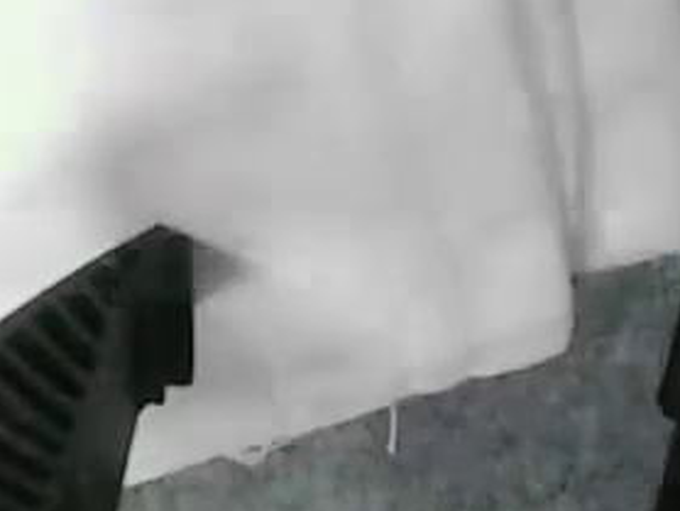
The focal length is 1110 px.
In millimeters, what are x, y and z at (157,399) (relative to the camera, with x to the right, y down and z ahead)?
(-21, 16, 127)

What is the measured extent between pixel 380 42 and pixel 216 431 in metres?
0.056

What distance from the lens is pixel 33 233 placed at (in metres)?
0.131

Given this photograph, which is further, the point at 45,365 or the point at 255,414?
the point at 255,414

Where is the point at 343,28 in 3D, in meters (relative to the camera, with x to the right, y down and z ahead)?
(0.000, -0.024, 0.118)

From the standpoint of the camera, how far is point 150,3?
117mm

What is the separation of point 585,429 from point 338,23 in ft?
0.200

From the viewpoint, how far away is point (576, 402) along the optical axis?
142 millimetres

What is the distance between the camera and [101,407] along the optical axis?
105 mm

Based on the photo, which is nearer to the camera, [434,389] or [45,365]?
[45,365]

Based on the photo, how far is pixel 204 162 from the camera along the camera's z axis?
12.7 cm

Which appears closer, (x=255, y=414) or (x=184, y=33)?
(x=184, y=33)

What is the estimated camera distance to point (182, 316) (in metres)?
0.122

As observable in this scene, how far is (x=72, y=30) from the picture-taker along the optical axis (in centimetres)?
11.9

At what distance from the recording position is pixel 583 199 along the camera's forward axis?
0.420ft

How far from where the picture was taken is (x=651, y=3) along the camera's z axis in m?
0.116

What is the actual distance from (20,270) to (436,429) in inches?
2.18

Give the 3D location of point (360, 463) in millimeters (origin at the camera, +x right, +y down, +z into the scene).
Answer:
(2, 26, 148)

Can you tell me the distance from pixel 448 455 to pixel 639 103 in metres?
0.052
